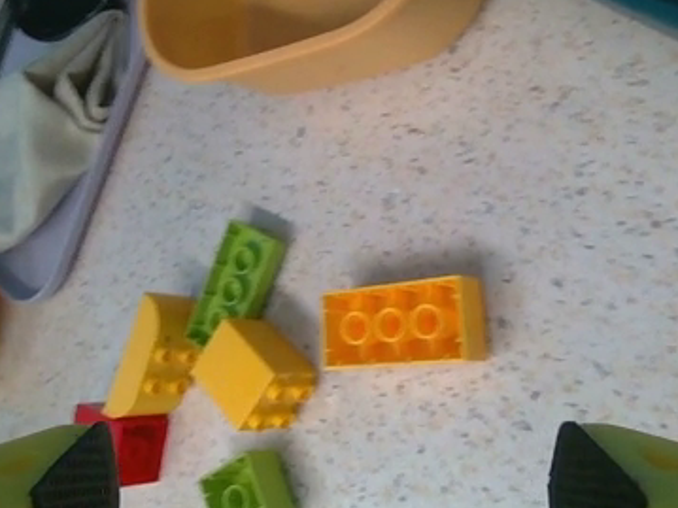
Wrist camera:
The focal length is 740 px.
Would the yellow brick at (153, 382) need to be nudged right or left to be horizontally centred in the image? right
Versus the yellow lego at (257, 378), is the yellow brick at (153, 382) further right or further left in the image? left
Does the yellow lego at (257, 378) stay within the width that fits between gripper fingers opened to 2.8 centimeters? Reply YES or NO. NO
